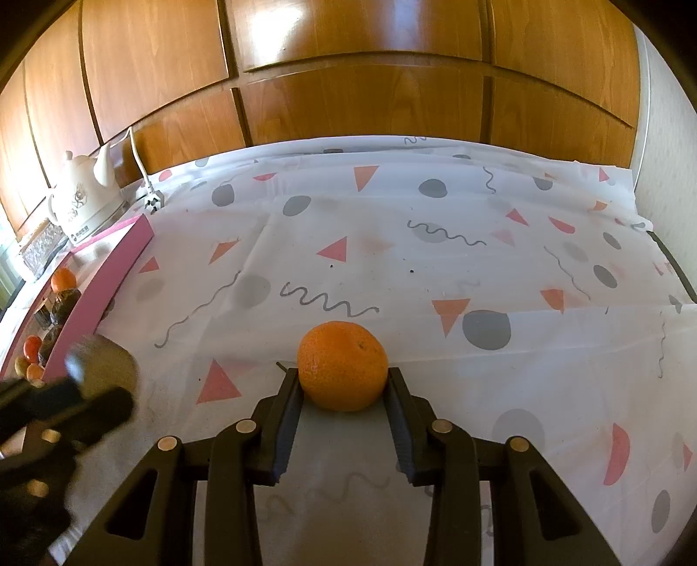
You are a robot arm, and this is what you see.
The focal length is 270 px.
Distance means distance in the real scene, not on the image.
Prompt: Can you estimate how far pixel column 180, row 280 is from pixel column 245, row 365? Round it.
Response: 11 cm

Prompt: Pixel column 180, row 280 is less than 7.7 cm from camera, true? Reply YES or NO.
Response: NO

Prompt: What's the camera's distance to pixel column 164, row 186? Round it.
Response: 38 cm

